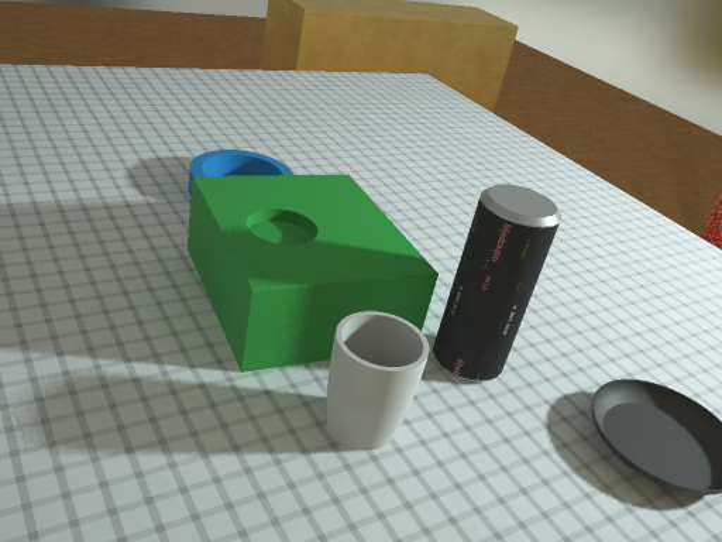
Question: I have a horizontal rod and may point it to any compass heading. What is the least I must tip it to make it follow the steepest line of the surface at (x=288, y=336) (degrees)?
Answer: 90

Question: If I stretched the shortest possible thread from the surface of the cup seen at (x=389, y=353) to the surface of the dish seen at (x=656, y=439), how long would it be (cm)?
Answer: 13.1

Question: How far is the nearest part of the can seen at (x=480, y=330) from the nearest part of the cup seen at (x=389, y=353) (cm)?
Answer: 6.0

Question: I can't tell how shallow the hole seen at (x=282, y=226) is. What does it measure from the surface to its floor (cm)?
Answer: 1.0

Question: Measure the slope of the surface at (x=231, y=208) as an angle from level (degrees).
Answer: 0

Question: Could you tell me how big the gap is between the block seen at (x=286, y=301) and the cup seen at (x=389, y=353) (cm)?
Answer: 3.6

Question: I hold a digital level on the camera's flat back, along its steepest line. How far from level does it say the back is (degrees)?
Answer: 59

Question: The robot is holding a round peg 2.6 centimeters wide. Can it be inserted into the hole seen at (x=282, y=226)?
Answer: Yes.

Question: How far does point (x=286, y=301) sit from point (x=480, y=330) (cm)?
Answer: 13.1

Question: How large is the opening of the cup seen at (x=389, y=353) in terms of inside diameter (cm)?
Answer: 4.8

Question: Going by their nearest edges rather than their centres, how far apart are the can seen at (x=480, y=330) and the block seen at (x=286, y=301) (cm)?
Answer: 1.1

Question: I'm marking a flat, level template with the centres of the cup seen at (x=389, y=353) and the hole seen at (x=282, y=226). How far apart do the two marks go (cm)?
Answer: 13.8

